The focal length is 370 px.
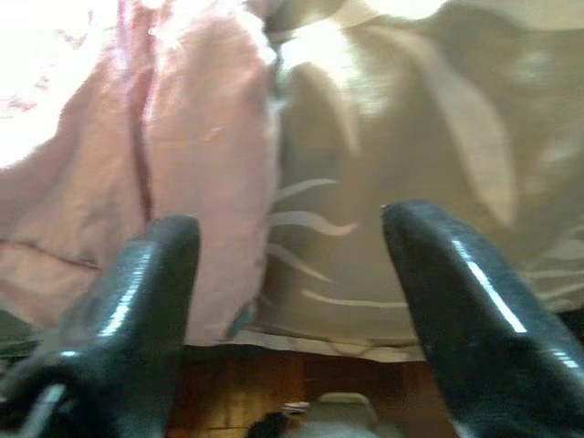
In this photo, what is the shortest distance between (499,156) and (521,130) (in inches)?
0.46

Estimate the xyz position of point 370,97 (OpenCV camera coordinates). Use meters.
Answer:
(0.030, -0.043, 0.134)

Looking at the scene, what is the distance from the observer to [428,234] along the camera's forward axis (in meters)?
0.077

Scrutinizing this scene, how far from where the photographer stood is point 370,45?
5.16 inches

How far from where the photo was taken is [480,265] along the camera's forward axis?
65mm

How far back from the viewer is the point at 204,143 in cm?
13.4

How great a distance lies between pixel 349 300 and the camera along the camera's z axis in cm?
20.7

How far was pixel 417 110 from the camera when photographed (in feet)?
0.444

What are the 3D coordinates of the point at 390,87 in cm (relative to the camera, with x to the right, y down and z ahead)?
(3.7, -4.6, 13.3)

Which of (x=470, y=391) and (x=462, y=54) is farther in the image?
(x=462, y=54)

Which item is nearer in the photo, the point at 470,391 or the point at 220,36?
the point at 470,391

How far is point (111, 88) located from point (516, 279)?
5.45 inches

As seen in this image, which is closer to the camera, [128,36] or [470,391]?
[470,391]

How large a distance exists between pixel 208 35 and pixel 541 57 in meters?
0.118

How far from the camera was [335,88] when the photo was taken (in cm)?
13.5

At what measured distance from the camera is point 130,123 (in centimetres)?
13.4

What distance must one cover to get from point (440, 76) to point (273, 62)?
6.1cm

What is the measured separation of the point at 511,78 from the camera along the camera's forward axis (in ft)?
0.432

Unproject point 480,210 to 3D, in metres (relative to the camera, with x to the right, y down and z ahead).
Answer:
(0.080, -0.001, 0.152)

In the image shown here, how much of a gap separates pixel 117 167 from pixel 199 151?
0.032m

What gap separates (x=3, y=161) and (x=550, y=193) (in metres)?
0.215
